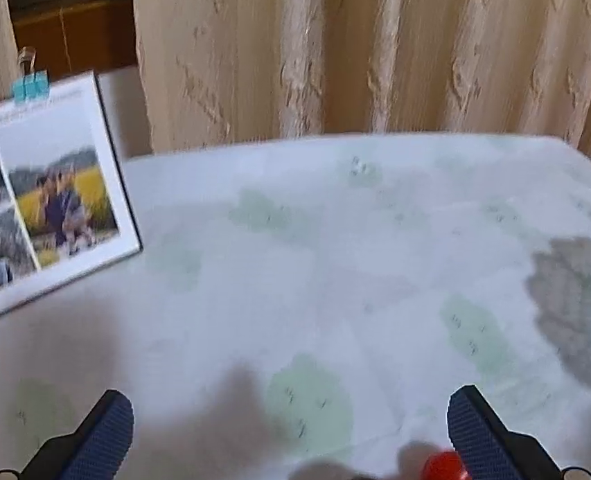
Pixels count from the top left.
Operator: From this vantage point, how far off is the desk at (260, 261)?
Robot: Depth: 31.3 cm.
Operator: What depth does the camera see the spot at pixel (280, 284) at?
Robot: Approximately 29.4 cm.
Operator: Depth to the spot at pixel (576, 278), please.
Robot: The depth is 31.0 cm.
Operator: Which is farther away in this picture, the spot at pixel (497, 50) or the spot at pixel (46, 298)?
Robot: The spot at pixel (497, 50) is farther.
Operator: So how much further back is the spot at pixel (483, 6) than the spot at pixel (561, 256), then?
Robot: Roughly 21.5 cm farther from the camera.
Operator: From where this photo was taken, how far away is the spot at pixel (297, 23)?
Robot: Maybe 49.8 cm.
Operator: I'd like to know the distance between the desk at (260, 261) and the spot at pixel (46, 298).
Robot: The distance is about 16.4 cm.
